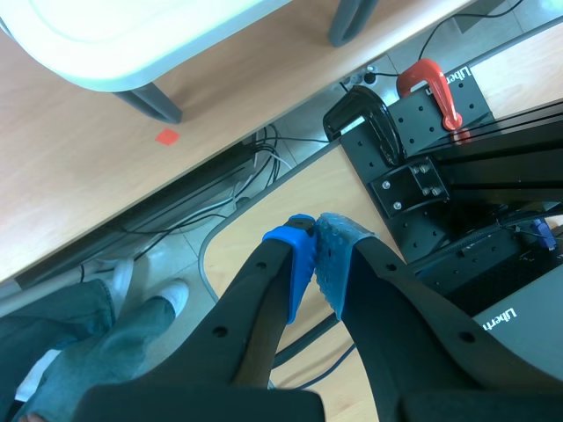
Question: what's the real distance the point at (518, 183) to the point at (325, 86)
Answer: approximately 26 centimeters

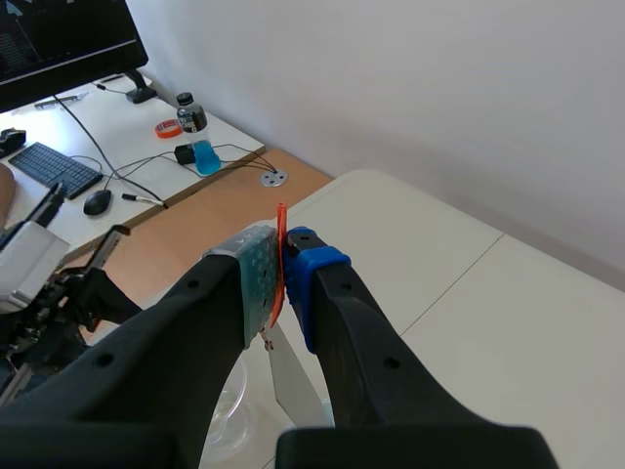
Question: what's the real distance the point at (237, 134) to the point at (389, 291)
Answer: approximately 90 centimeters

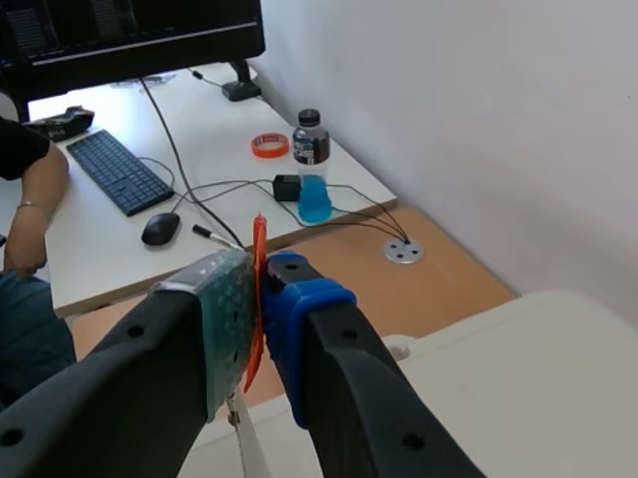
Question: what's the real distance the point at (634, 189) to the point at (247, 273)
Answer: approximately 67 centimeters

